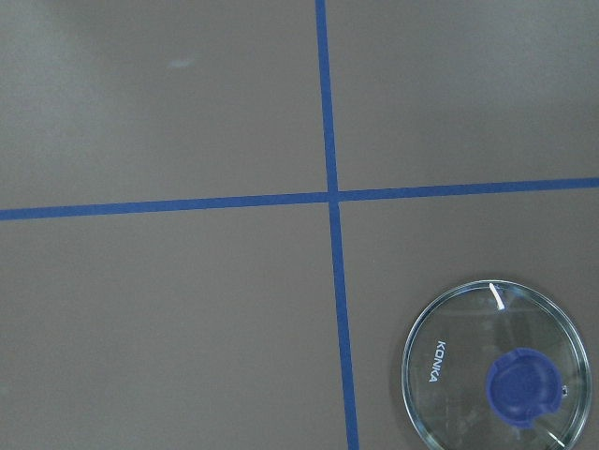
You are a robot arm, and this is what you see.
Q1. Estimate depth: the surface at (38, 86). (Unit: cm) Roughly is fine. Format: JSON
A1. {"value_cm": 43}

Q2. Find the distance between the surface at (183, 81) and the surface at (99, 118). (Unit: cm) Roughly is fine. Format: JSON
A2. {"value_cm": 9}

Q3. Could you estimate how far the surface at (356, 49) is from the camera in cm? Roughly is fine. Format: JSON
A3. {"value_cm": 44}

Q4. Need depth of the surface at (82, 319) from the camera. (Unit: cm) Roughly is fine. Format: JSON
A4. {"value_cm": 40}

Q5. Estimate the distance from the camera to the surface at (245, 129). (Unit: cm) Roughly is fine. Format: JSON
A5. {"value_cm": 43}

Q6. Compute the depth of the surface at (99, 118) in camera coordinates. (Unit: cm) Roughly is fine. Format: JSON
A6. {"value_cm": 43}

